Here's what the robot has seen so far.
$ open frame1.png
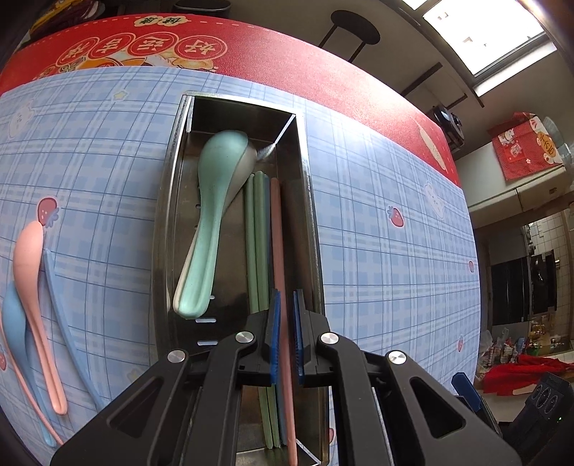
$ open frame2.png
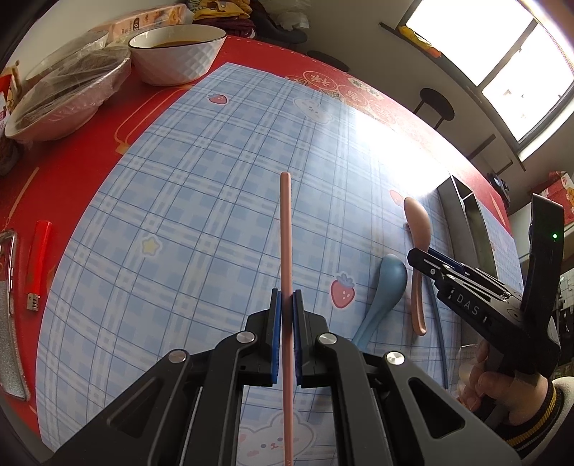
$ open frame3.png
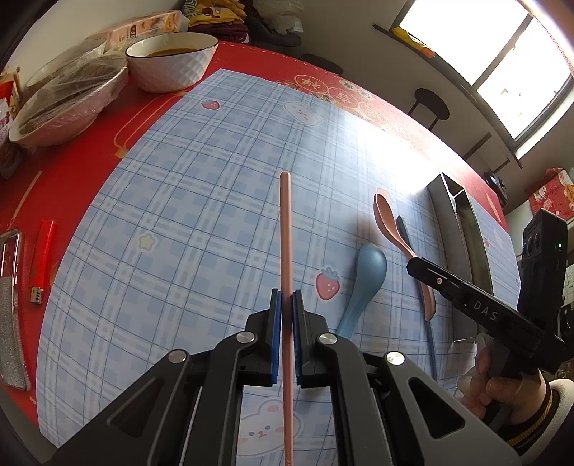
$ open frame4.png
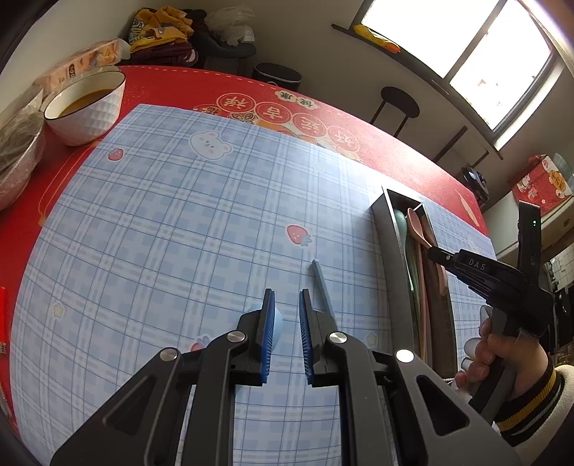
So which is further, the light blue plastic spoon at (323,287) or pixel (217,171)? pixel (217,171)
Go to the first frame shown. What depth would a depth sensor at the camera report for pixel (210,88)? about 179 mm
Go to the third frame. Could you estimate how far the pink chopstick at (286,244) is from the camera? about 128 mm
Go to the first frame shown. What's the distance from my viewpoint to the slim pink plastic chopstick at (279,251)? about 158 mm
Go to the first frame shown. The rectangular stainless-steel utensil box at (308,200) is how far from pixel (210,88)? about 163 mm
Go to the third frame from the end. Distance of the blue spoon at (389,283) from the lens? about 180 mm
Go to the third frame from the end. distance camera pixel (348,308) about 176 mm
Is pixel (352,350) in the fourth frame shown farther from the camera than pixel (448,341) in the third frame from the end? no
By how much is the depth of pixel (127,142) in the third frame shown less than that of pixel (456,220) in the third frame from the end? 75 mm
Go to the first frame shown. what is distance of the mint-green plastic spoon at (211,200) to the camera about 136 mm
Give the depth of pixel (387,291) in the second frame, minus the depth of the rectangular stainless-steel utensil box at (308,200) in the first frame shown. 37 mm
